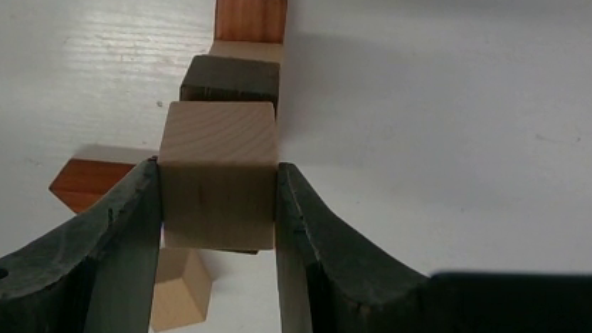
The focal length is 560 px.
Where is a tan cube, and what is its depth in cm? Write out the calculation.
Pixel: (219, 145)
Opposite edges: (217, 103), (217, 248)
Apparent span = 248 - 103 = 145 px
Actual span ≈ 4.0 cm
Distance from the camera = focal length × actual span / apparent span = 560 × 4.0 / 145 = 15.4 cm
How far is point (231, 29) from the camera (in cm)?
23.6
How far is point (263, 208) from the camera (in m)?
0.144
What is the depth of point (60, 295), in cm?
6.8
